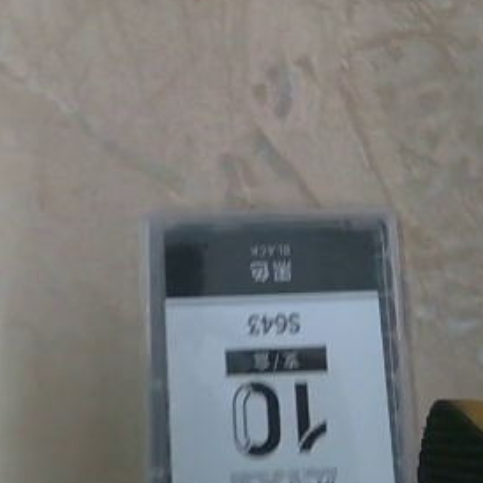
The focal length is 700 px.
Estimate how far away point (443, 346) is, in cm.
15.6
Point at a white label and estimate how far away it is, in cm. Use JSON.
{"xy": [281, 441], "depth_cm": 15.0}
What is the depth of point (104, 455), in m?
0.148
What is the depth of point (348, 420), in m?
0.152
